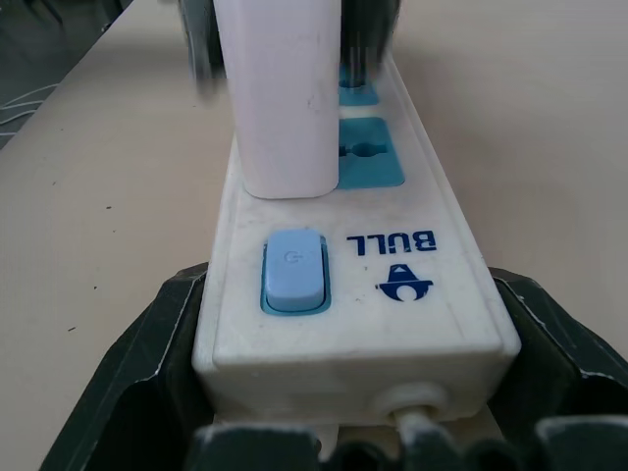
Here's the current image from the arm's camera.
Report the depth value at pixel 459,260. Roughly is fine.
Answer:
It's roughly 8 centimetres from the lens.
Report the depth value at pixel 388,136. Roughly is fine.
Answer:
It's roughly 11 centimetres from the lens.
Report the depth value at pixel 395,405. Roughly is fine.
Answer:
It's roughly 7 centimetres from the lens.
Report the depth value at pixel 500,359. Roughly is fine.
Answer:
It's roughly 6 centimetres from the lens.
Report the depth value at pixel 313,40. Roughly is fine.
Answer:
It's roughly 7 centimetres from the lens.
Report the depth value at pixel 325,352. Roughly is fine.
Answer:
It's roughly 6 centimetres from the lens.
